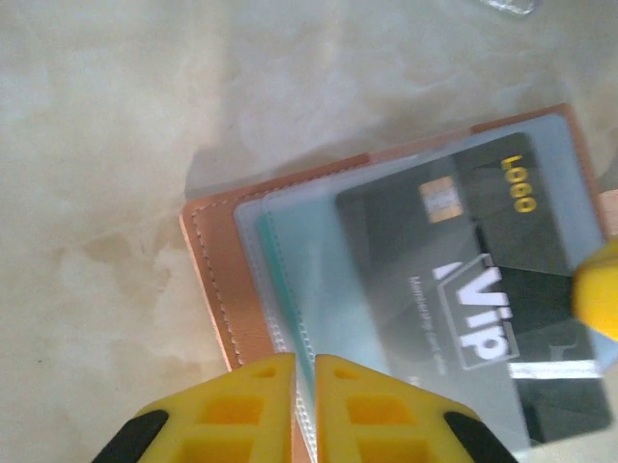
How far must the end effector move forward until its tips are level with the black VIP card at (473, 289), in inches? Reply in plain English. For the fingertips to be even with the black VIP card at (473, 289), the arm must advance 0.6 inches.
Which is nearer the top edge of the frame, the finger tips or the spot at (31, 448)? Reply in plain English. The finger tips are closer to the top edge than the spot at (31, 448).
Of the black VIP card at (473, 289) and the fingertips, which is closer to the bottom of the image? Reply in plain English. The fingertips are closer to the bottom edge than the black VIP card at (473, 289).
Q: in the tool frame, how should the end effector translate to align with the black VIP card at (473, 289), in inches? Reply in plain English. To line the gripper up with the black VIP card at (473, 289), it should move 1.8 inches to the right and 0.6 inches up.
